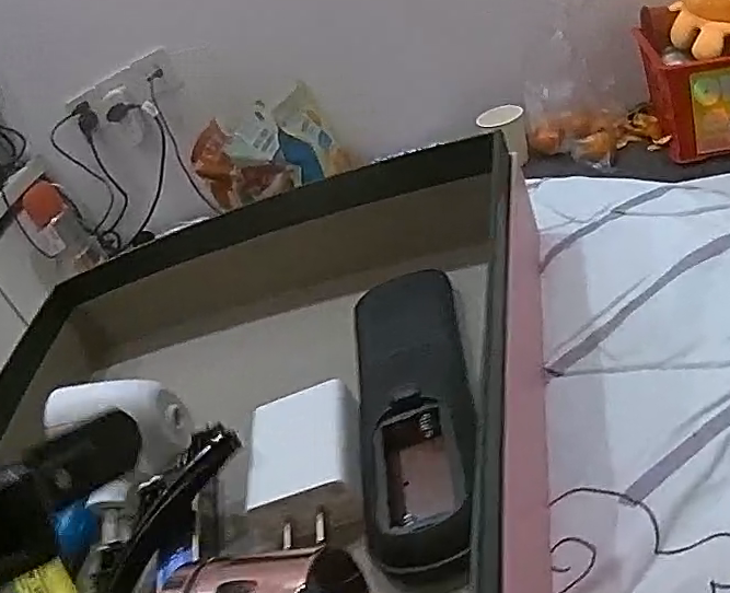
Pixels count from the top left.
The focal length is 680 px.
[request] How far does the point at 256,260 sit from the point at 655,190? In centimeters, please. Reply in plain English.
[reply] Straight-line distance, the point at 655,190 to the point at 256,260: 20.4 centimeters.
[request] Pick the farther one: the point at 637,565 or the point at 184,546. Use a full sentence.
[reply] Depth comparison of the point at 637,565 and the point at 184,546: the farther is the point at 184,546.
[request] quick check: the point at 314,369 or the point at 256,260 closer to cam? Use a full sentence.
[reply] The nearer to the camera, of the point at 314,369 and the point at 256,260, is the point at 314,369.
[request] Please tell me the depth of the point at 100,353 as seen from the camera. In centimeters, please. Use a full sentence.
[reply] Relative to the camera, the point at 100,353 sits at a depth of 40.6 centimeters.
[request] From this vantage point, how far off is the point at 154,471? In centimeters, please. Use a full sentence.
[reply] From the lens, the point at 154,471 is about 27.0 centimeters away.
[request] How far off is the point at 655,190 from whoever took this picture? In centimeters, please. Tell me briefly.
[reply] The depth of the point at 655,190 is 31.0 centimeters.
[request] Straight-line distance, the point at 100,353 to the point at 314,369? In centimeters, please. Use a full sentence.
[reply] Going straight from the point at 100,353 to the point at 314,369 covers 17.8 centimeters.
